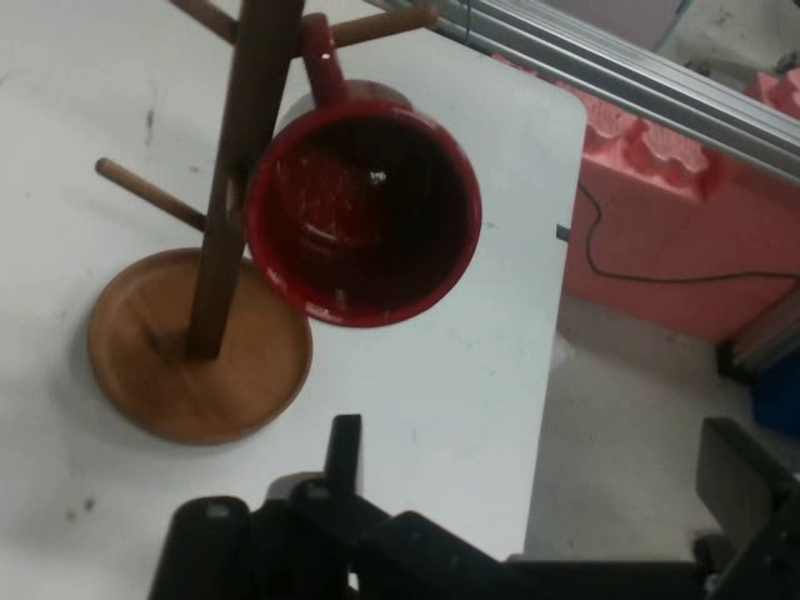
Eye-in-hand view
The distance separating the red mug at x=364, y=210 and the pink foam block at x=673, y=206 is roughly 38.4 inches.
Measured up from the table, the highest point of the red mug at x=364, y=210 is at 11.3 inches.
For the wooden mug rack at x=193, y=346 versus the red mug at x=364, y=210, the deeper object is the wooden mug rack.
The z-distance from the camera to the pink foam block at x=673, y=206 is 49.4 inches.
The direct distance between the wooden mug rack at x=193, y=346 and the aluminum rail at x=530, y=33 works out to 28.0 inches.
